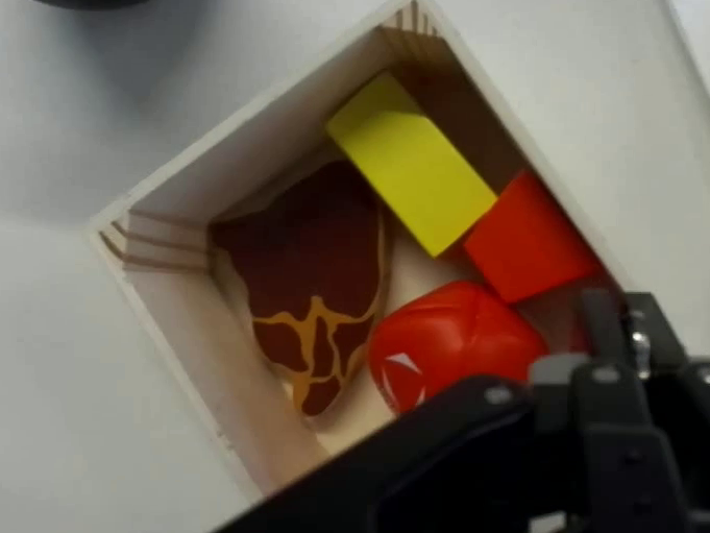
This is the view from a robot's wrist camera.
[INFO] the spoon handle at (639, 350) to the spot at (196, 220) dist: 0.190 m
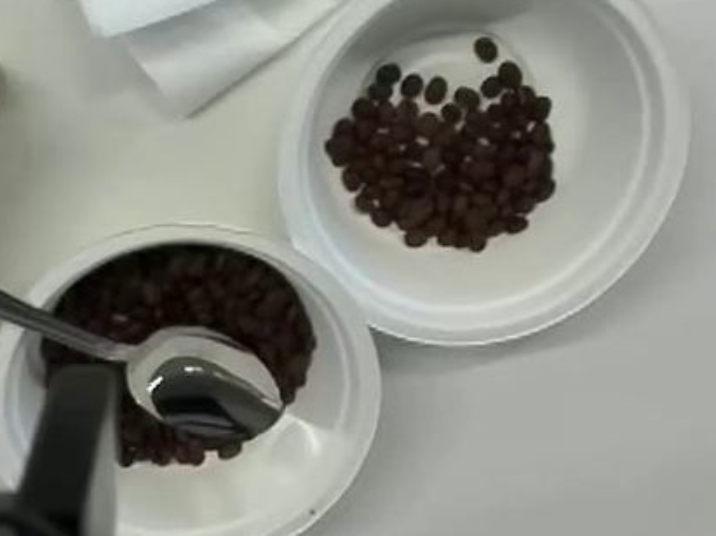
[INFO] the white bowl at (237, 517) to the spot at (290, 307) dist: 0.100 m
